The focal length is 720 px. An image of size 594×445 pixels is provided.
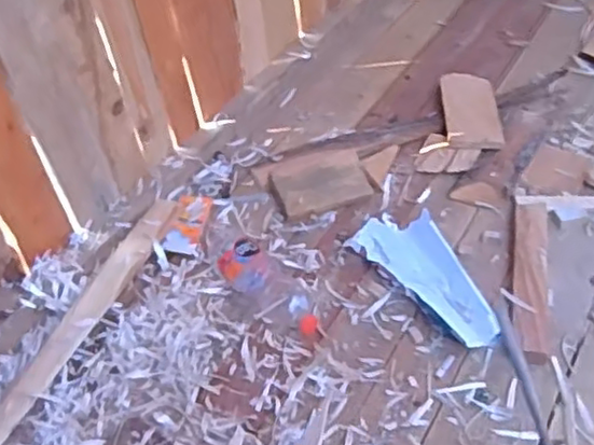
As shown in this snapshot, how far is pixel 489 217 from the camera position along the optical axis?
1.124 m

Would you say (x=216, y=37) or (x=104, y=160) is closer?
(x=104, y=160)

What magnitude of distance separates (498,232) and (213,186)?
0.462 m

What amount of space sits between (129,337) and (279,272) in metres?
0.228

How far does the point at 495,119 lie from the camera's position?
123.6cm

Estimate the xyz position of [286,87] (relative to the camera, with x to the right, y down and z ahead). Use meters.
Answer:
(-0.020, -0.257, 1.358)

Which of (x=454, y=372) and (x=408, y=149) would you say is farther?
(x=408, y=149)

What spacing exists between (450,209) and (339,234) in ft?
0.603

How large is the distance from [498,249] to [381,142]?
0.940 ft

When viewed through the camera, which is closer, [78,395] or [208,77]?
[78,395]

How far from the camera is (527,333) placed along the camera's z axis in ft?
3.129

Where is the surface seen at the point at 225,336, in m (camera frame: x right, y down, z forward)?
(-0.097, 0.156, 0.987)

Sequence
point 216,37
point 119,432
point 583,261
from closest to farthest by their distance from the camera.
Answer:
1. point 119,432
2. point 583,261
3. point 216,37

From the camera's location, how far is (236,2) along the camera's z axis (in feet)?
4.047

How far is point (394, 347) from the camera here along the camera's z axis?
3.189 feet

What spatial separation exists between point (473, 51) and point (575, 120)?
0.877 ft

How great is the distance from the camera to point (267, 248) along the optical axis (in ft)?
3.617

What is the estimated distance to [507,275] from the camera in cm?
105.0

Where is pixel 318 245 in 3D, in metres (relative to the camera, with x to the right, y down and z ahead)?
(0.034, 0.035, 1.107)

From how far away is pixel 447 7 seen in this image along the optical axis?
5.240 ft

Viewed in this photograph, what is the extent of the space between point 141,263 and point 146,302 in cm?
6.4

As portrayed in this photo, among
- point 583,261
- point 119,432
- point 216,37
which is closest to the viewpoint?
point 119,432

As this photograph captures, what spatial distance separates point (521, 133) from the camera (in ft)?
4.071
